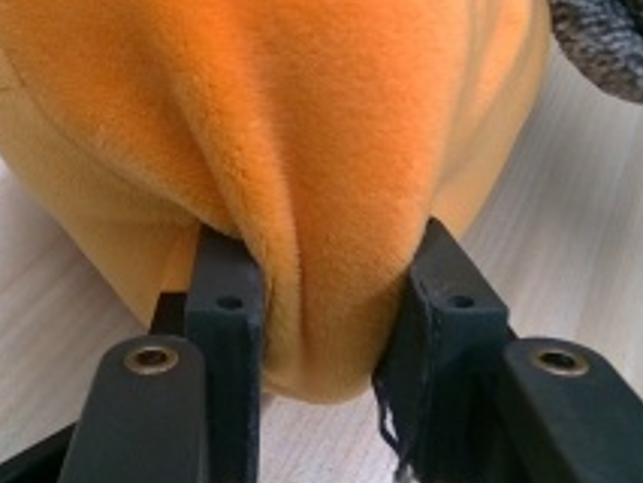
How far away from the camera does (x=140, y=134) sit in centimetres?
8.0

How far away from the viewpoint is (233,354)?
0.08 meters

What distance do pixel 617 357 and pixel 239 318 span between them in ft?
0.52

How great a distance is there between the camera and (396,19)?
7.5 cm

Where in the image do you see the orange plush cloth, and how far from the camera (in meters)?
(255, 76), 0.076 meters

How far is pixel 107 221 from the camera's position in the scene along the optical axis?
98 millimetres

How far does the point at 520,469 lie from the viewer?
2.84 inches

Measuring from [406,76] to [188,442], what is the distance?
0.154 ft

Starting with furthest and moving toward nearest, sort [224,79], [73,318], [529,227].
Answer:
[529,227], [73,318], [224,79]

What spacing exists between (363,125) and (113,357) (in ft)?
0.13

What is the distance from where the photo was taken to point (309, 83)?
0.250ft

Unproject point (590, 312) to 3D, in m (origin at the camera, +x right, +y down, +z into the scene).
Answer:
(0.079, 0.021, 0.204)

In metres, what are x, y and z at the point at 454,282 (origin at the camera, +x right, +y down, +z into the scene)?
(0.016, 0.005, 0.083)

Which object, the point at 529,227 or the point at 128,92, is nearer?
the point at 128,92

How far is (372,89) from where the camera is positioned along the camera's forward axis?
77 mm

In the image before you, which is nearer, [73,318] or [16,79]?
[16,79]

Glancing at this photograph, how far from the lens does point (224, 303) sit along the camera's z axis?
77mm

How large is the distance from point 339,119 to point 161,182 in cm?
2.4
